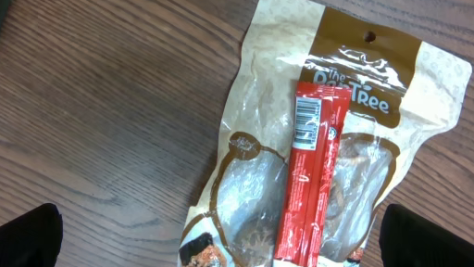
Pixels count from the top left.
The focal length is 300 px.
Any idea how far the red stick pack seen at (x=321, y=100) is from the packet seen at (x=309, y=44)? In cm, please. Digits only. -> 4
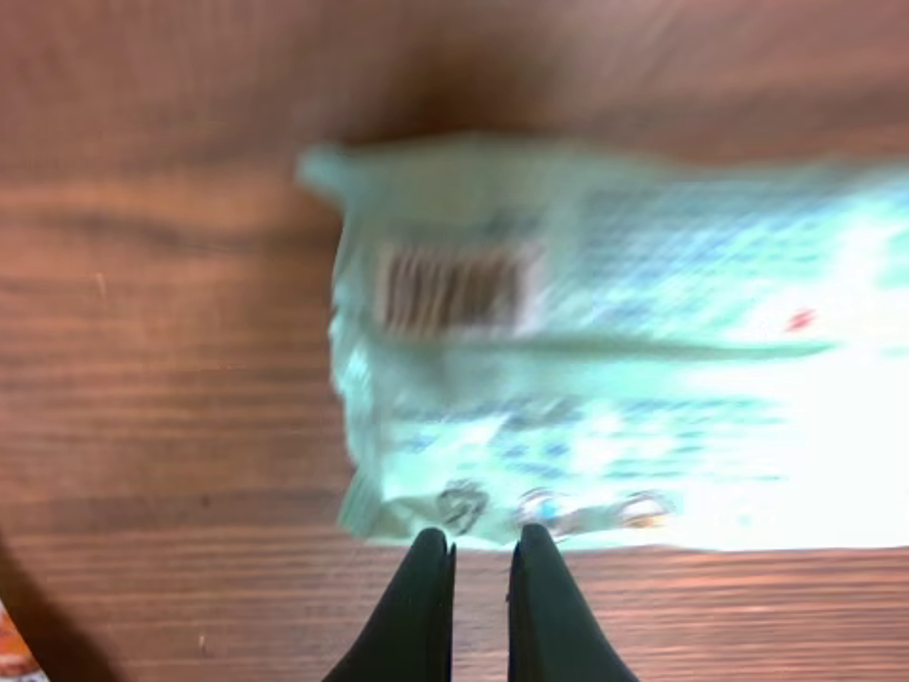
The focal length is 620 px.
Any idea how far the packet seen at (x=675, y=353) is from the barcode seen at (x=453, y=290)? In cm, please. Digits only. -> 5
